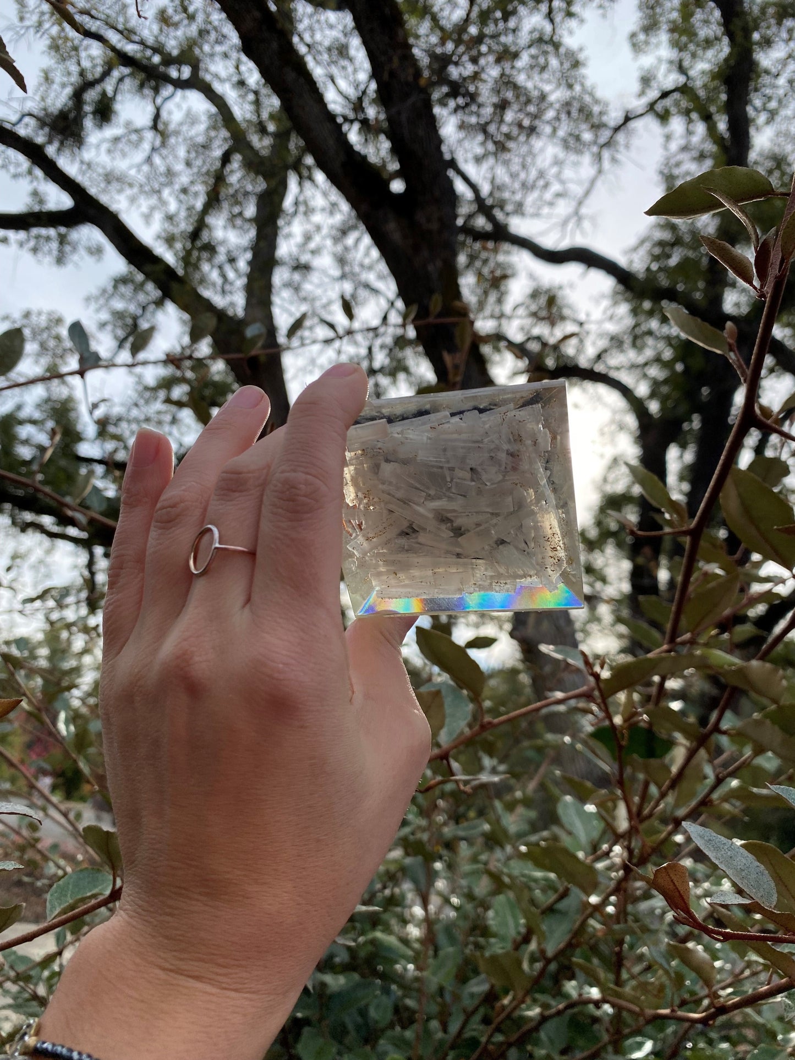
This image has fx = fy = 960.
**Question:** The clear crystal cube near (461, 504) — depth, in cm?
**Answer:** About 30.5 centimetres from the camera.

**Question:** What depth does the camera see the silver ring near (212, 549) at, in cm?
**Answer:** It's roughly 27.5 centimetres from the lens.

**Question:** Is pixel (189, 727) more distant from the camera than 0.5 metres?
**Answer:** no

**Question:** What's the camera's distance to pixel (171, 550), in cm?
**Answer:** Pixel (171, 550) sits about 28.7 centimetres away.

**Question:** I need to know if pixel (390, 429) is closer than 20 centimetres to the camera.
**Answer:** no

